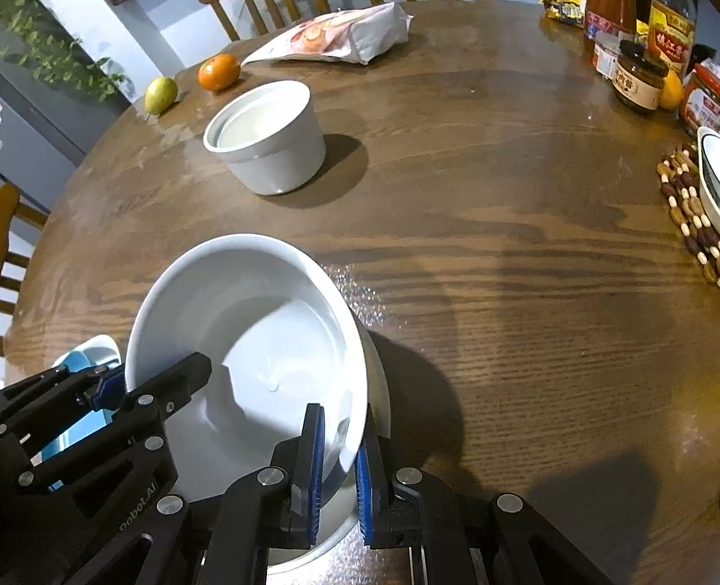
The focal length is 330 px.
How far is the surface at [288, 274] from me, looking through this camera?
A. 237 mm
B. 76 mm
C. 135 mm
C. 135 mm
How far is the surface at [101, 161] from me, looking through this camera?
A. 215 mm
B. 109 mm
C. 424 mm
D. 56 mm
C. 424 mm
How far is the surface at [576, 355] from me, looking through this camera?
A. 375 mm
B. 239 mm
C. 153 mm
D. 97 mm
C. 153 mm
How far is the surface at [175, 128] from me, looking through this camera?
A. 366 mm
B. 769 mm
A. 366 mm
How far is the surface at [222, 424] from me, looking through this camera?
A. 78 mm
B. 150 mm
B. 150 mm
How far is the surface at [587, 453] from me, looking through this camera?
A. 1310 mm
B. 129 mm
C. 605 mm
D. 280 mm
B. 129 mm
From the camera, how far is the surface at [153, 273]?
A. 507 mm
B. 249 mm
B. 249 mm
Give an estimate of the distance between the surface at [175, 128] and the surface at [587, 453].
A. 331 mm
B. 889 mm
C. 543 mm
C. 543 mm
